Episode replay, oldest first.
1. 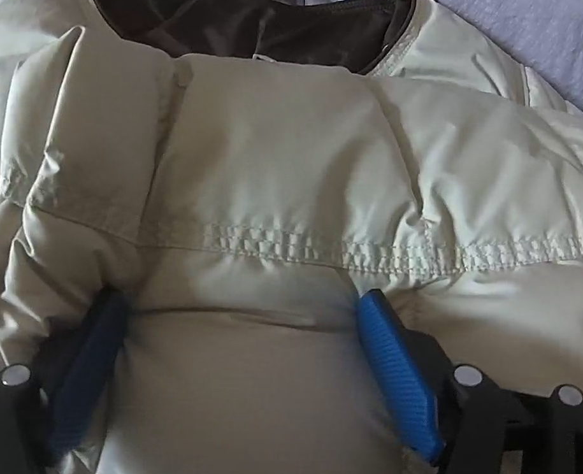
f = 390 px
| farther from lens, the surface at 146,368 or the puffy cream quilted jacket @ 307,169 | the puffy cream quilted jacket @ 307,169 |
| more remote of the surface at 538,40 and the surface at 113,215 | the surface at 538,40 |
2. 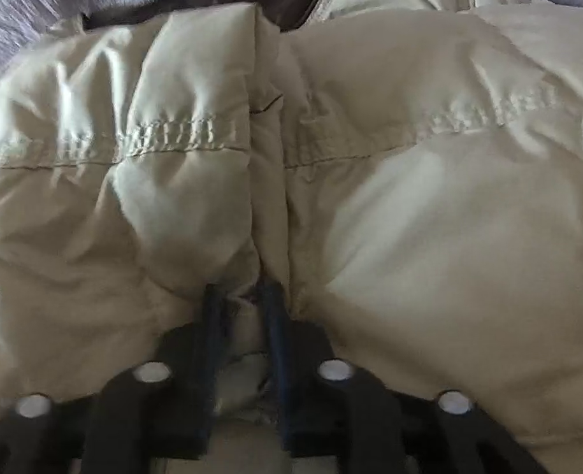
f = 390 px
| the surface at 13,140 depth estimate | 4 in |
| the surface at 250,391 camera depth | 4 in |
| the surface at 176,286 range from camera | 4 in |
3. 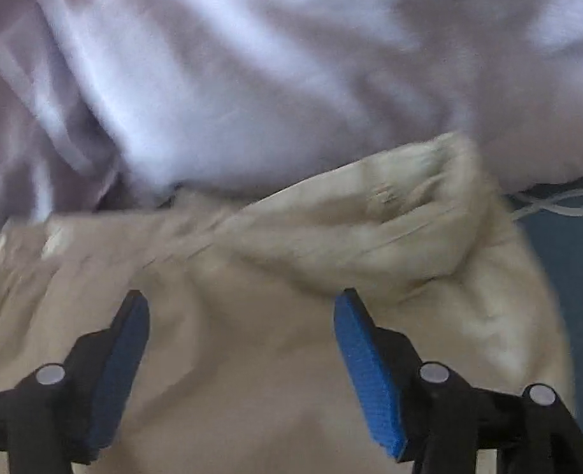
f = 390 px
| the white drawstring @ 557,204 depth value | 11 in |
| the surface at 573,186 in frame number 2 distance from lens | 4 in |
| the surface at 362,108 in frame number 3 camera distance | 9 in |
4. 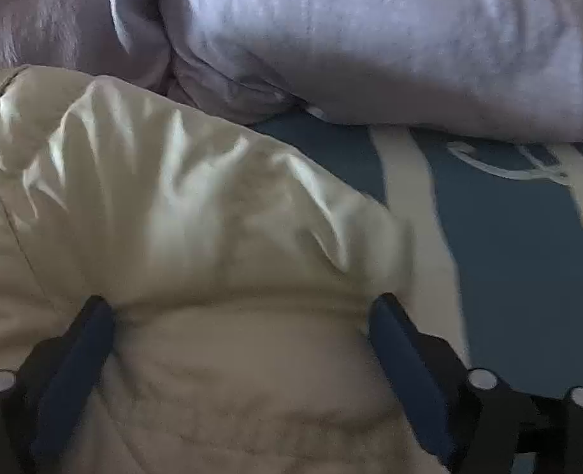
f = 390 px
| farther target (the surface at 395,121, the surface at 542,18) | the surface at 395,121 |
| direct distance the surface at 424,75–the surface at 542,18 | 3 in |
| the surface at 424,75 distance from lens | 8 in |
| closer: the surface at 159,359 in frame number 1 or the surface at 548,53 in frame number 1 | the surface at 159,359 in frame number 1 |
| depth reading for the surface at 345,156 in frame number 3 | 9 in |
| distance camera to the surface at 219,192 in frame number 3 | 11 in |
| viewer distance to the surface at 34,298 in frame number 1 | 3 in |
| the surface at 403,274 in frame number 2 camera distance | 4 in |
